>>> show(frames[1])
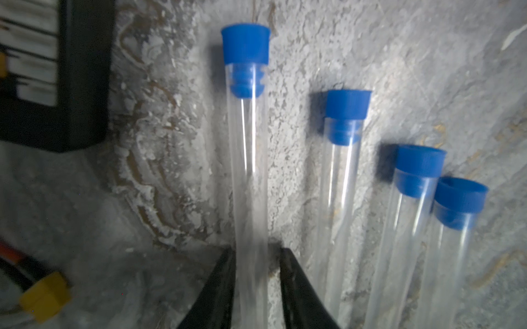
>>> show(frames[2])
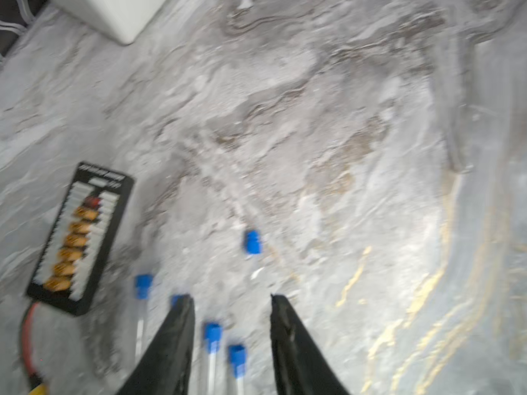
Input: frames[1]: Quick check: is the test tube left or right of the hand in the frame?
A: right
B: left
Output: A
